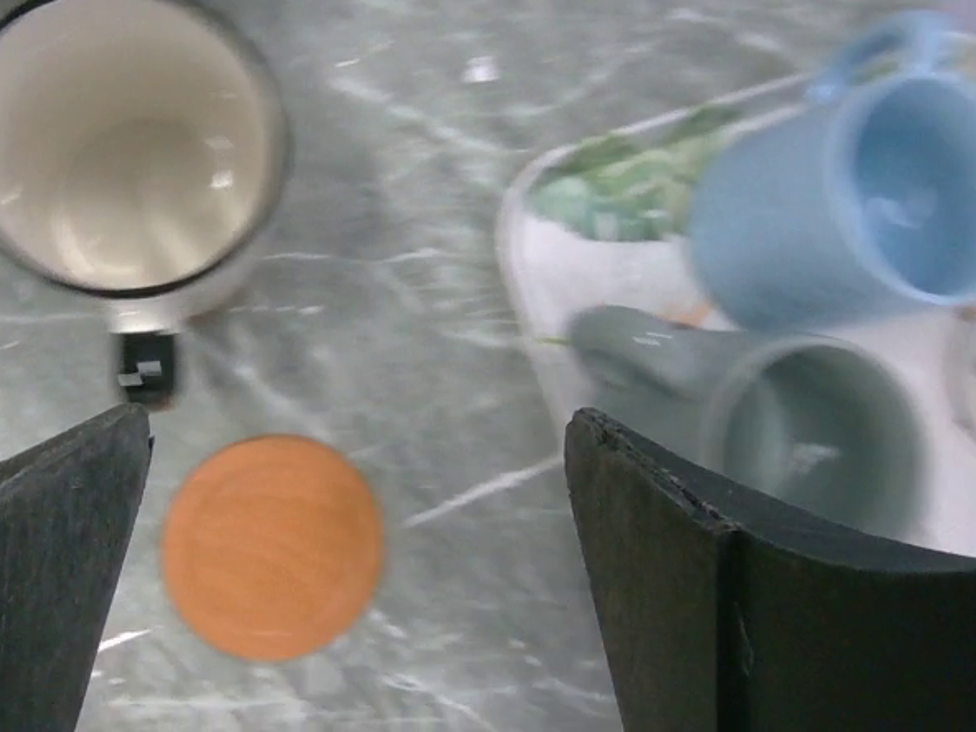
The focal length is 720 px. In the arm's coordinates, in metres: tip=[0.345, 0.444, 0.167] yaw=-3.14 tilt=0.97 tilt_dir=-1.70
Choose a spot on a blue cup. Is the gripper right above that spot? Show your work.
Blue cup: pixel (922, 208)
Going straight down, the gripper lands at: (301, 410)
Error right in the image ≈ 0.269 m
Error up in the image ≈ 0.091 m
Image right, in the arm's axes = (cos(yaw), sin(yaw)) = (cos(-3.14), sin(-3.14)) = (-1.000, -0.002)
Image up, in the arm's axes = (-sin(yaw), cos(yaw)) = (0.002, -1.000)
Move = error right × image right + error up × image up = 0.269 × (-1.000, -0.002) + 0.091 × (0.002, -1.000) = (-0.269, -0.092) m
Goal = tip + move = (0.345, 0.444) + (-0.269, -0.092) = (0.076, 0.352) m
Distance to move = √((-0.269)² + (-0.092)²) = 0.284 m
Lined up (within 0.02 m)? 0.284 ≥ 0.02, so no
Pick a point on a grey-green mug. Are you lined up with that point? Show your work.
Grey-green mug: pixel (780, 409)
Going straight down, the gripper lands at: (301, 410)
Error right in the image ≈ 0.207 m
Error up in the image ≈ 0.002 m
Image right, in the arm's axes = (cos(yaw), sin(yaw)) = (cos(-3.14), sin(-3.14)) = (-1.000, -0.002)
Image up, in the arm's axes = (-sin(yaw), cos(yaw)) = (0.002, -1.000)
Move = error right × image right + error up × image up = 0.207 × (-1.000, -0.002) + 0.002 × (0.002, -1.000) = (-0.207, -0.002) m
Goal = tip + move = (0.345, 0.444) + (-0.207, -0.002) = (0.138, 0.442) m
Distance to move = √((-0.207)² + (-0.002)²) = 0.207 m
Lined up (within 0.02 m)? 0.207 ≥ 0.02, so no
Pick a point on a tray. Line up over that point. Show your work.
Tray: pixel (587, 258)
Going straight down, the gripper lands at: (301, 410)
Error right in the image ≈ 0.130 m
Error up in the image ≈ 0.071 m
Image right, in the arm's axes = (cos(yaw), sin(yaw)) = (cos(-3.14), sin(-3.14)) = (-1.000, -0.002)
Image up, in the arm's axes = (-sin(yaw), cos(yaw)) = (0.002, -1.000)
Move = error right × image right + error up × image up = 0.130 × (-1.000, -0.002) + 0.071 × (0.002, -1.000) = (-0.130, -0.071) m
Goal = tip + move = (0.345, 0.444) + (-0.130, -0.071) = (0.215, 0.373) m
Distance to move = √((-0.130)² + (-0.071)²) = 0.148 m
Lined up to begin with (within 0.02 m)? 0.148 ≥ 0.02, so no
